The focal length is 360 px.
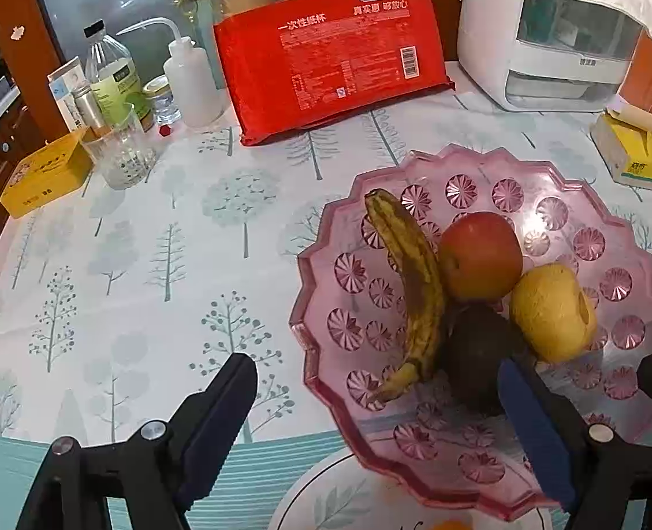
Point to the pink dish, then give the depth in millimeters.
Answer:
(603,266), 226 millimeters

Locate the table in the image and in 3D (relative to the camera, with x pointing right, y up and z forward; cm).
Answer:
(144,254), at (-19.1, 1.1, 33.8)

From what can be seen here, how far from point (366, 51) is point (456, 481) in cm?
41.8

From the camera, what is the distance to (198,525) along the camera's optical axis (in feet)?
0.648

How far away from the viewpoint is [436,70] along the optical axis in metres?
0.404

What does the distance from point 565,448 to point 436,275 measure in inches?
7.34

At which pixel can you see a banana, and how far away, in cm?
(415,278), 24.2 cm

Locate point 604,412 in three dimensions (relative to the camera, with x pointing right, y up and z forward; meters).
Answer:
(0.180, -0.100, 0.165)

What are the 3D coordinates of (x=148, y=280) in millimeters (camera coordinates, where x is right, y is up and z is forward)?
(-175, -15, 319)

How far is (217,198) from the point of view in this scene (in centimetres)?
36.8

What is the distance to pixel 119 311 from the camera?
0.303 m

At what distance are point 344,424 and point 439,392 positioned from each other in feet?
0.282

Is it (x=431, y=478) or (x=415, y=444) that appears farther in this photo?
(x=415, y=444)

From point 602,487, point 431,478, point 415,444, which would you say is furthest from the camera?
point 415,444

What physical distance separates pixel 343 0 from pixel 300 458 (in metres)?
0.441

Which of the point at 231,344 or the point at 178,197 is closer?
the point at 231,344

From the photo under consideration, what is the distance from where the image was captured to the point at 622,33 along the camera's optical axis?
284 mm

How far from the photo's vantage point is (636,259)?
0.202 metres

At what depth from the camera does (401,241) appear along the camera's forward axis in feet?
0.792

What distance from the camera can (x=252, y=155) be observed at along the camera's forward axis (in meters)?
0.400
